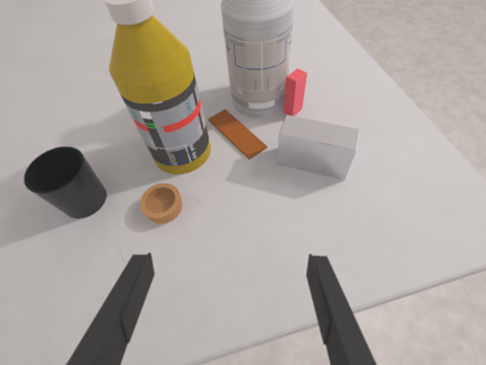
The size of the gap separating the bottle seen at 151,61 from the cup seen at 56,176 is 5.3 cm.
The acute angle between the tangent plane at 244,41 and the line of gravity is 0 deg.
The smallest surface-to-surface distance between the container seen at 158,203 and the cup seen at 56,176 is 4.4 cm.
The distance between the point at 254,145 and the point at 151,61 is 14.4 cm.
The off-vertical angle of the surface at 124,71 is 32 deg.
